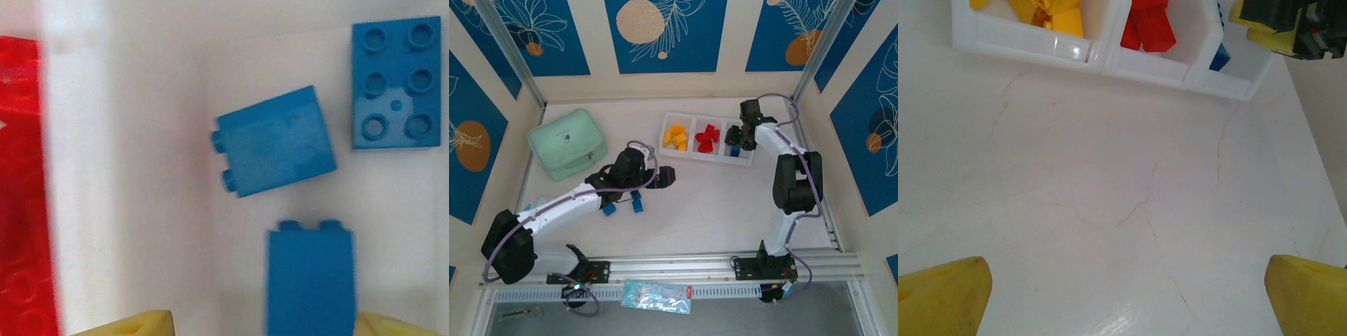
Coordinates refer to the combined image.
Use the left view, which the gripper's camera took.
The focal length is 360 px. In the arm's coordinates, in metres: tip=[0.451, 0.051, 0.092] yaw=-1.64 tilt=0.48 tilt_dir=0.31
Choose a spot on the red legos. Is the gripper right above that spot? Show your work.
Red legos: pixel (6, 190)
Going straight down, the gripper lands at: (284, 288)
Offset right in the image ≈ -0.097 m
Offset up in the image ≈ 0.036 m
Image right, in the arm's axes = (cos(yaw), sin(yaw)) = (cos(-1.64), sin(-1.64)) = (-0.069, -0.998)
Image up, in the arm's axes = (-sin(yaw), cos(yaw)) = (0.998, -0.069)
Move = offset right × image right + offset up × image up = -0.097 × (-0.069, -0.998) + 0.036 × (0.998, -0.069) = (0.043, 0.094) m
Target = tip + move = (0.451, 0.051) + (0.043, 0.094) = (0.494, 0.145) m
Distance to move = √(0.043² + 0.094²) = 0.103 m
Lined up (within 0.02 m)? 0.103 ≥ 0.02, so no
